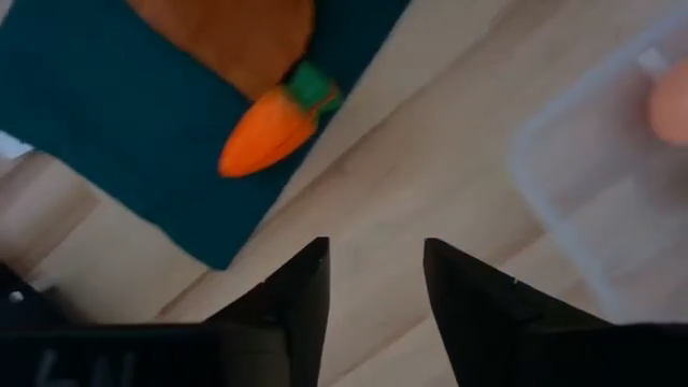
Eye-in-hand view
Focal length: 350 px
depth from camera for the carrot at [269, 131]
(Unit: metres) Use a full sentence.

The carrot at [269, 131] has a depth from the camera of 0.217m.

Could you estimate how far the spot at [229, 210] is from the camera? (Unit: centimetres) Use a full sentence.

The distance between the lens and the spot at [229, 210] is 26.1cm.

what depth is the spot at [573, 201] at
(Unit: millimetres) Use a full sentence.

From the viewpoint of this photo, the spot at [573, 201] is 246mm away.

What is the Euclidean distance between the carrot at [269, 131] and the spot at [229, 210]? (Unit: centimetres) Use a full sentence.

The actual distance between the carrot at [269, 131] and the spot at [229, 210] is close to 7.8cm.

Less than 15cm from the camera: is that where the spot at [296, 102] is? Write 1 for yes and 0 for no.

0

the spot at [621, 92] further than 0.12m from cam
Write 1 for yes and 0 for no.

1

